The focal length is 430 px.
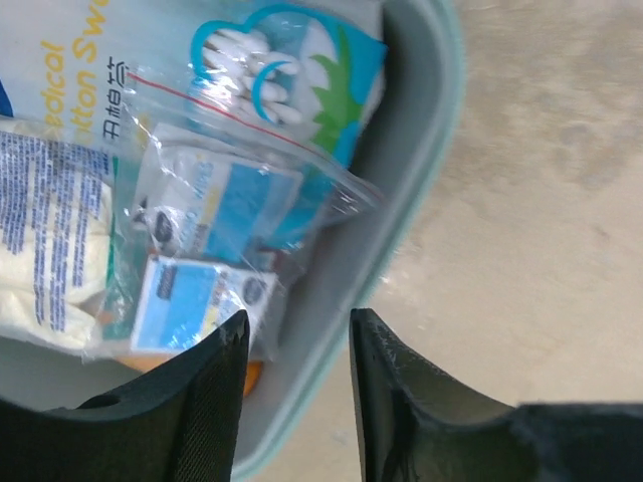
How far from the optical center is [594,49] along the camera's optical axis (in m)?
0.210

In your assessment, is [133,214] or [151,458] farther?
[133,214]

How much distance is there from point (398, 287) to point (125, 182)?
163mm

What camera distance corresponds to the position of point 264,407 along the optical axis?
19.8cm

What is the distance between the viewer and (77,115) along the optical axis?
0.502 ft

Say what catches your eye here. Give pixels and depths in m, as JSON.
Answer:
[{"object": "gauze pack", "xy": [17, 231], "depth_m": 0.163}, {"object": "cotton-swab bag", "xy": [279, 70], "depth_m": 0.144}]

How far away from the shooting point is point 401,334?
276 mm

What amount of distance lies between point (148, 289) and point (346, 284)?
0.251ft

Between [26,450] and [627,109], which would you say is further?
[627,109]

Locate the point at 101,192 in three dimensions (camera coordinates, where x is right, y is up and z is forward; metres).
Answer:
(-0.083, 0.018, 0.165)

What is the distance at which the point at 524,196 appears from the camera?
0.242 metres

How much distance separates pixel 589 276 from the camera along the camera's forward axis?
27.2 centimetres

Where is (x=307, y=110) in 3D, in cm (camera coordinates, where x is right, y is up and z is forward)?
(-0.5, 4.5, 15.0)

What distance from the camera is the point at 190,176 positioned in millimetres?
152

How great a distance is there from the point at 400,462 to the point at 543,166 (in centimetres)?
20.3

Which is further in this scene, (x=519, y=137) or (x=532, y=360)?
(x=532, y=360)

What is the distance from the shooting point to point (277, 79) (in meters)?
0.145
